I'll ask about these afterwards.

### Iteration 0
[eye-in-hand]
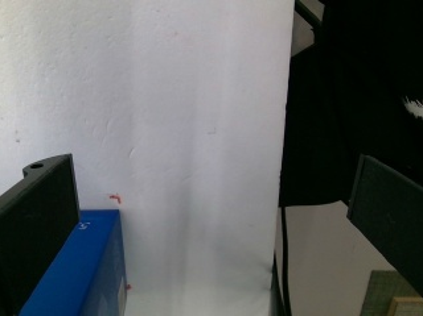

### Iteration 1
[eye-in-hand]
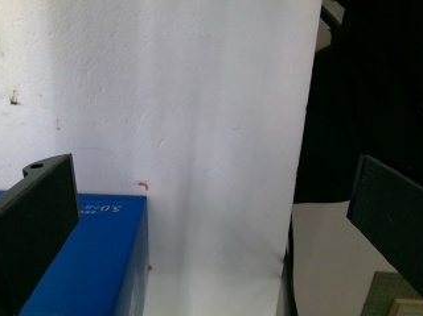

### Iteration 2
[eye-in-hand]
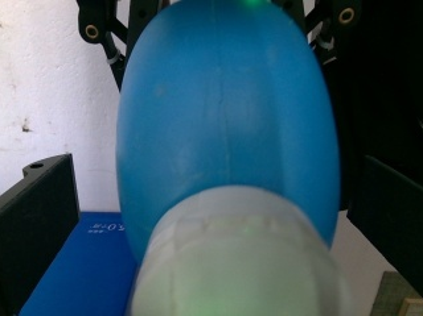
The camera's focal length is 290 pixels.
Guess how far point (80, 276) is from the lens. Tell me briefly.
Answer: Looks like 20.0 cm.
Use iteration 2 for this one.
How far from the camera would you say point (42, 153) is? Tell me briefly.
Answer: Close to 26.3 cm.
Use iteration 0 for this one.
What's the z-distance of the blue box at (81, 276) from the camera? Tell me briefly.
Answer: Approximately 16.7 cm.
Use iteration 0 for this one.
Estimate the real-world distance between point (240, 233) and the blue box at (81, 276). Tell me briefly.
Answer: Around 15.1 cm, point to point.
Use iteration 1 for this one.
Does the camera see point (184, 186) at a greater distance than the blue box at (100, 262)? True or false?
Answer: true
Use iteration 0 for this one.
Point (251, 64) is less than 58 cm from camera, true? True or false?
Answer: true
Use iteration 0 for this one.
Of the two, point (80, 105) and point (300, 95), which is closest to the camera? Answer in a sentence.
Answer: Point (80, 105) is the nearer one.
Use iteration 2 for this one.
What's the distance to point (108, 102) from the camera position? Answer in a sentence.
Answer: Point (108, 102) sits about 25.3 cm away.
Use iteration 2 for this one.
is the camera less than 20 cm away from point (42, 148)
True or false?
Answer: false
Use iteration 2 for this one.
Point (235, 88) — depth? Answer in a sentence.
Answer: The camera is 7.0 cm from point (235, 88).
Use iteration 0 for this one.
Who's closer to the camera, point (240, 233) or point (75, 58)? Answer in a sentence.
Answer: Point (75, 58) is in front.
